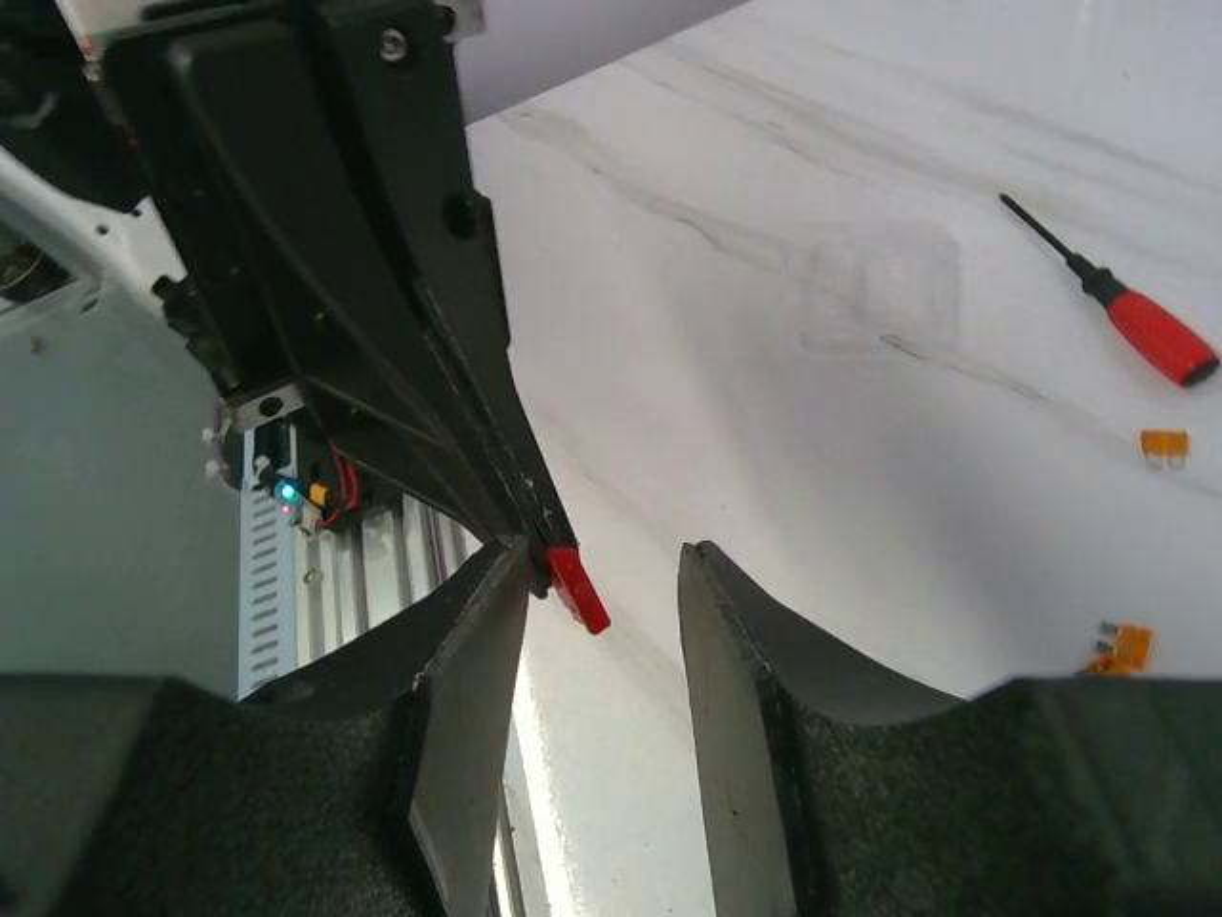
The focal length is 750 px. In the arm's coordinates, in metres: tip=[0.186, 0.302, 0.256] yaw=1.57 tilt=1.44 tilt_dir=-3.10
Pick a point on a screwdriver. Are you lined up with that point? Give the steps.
Screwdriver: pixel (1169, 344)
Where the gripper would land if lowered straight down: (616, 593)
Error right in the picture ≈ 0.230 m
Error up in the picture ≈ 0.180 m
Picture right, in the arm's axes = (cos(yaw), sin(yaw)) = (cos(1.57), sin(1.57)) = (0.001, 1.000)
Picture up, in the arm's axes = (-sin(yaw), cos(yaw)) = (-1.000, 0.001)
Move = error right × picture right + error up × picture up = 0.230 × (0.001, 1.000) + 0.180 × (-1.000, 0.001) = (-0.180, 0.230) m
Target = tip + move = (0.186, 0.302) + (-0.180, 0.230) = (0.006, 0.532) m
Length of the move = √((-0.180)² + 0.230²) = 0.292 m
Lined up (within 0.02 m)? 0.292 ≥ 0.02, so no
